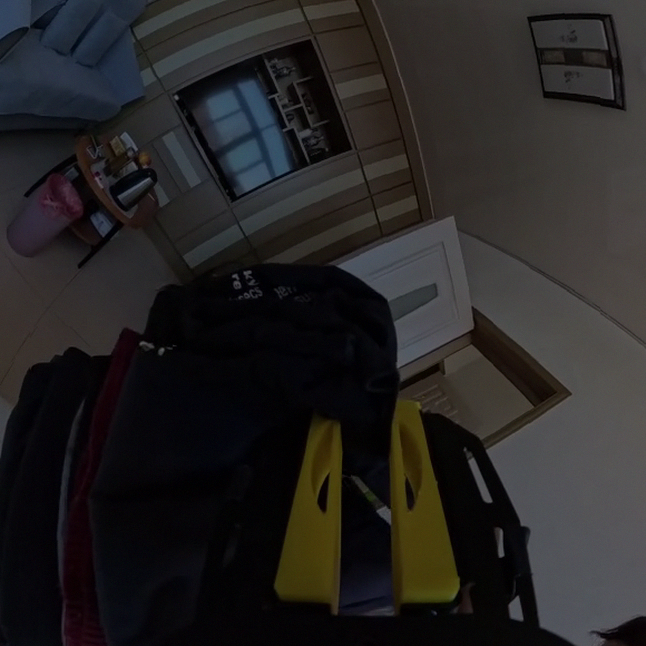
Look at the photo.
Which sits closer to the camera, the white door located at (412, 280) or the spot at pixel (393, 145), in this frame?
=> The white door located at (412, 280).
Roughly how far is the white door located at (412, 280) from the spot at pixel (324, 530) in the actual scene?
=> Approximately 7 feet.
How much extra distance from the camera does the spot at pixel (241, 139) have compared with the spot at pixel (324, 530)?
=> Approximately 9 feet.
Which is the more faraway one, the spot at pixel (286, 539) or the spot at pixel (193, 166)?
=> The spot at pixel (193, 166).
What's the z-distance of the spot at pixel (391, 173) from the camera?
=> Approximately 11 feet.
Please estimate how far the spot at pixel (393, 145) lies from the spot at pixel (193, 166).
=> Approximately 6 feet.
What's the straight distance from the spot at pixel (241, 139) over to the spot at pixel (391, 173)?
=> Approximately 5 feet.
